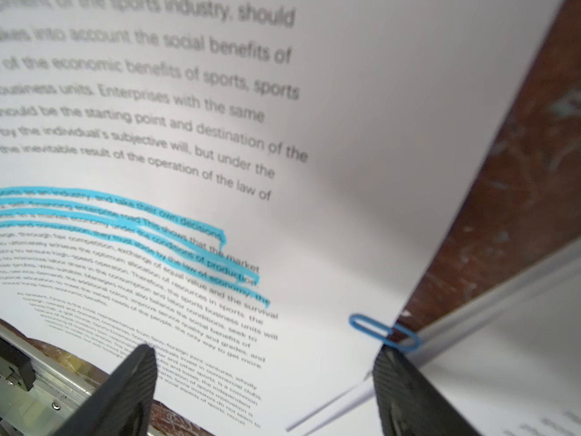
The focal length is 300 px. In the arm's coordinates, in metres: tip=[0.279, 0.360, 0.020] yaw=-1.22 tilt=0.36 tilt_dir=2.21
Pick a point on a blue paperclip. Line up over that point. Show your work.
Blue paperclip: at (357, 317)
Spot straight below the gripper: (277, 325)
Offset right in the picture ≈ 0.024 m
Offset up in the picture ≈ 0.016 m
Picture right, in the arm's axes = (cos(yaw), sin(yaw)) = (cos(-1.22), sin(-1.22)) = (0.344, -0.939)
Picture up, in the arm's axes = (-sin(yaw), cos(yaw)) = (0.939, 0.344)
Move = offset right * picture right + offset up * picture up = 0.024 * (0.344, -0.939) + 0.016 * (0.939, 0.344) = (0.023, -0.017) m
Goal = tip + move = (0.279, 0.360) + (0.023, -0.017) = (0.302, 0.343) m
Length of the move = sqrt(0.023^2 + (-0.017)^2) = 0.029 m
Lined up already (within 0.02 m)? 0.029 >= 0.02, so no
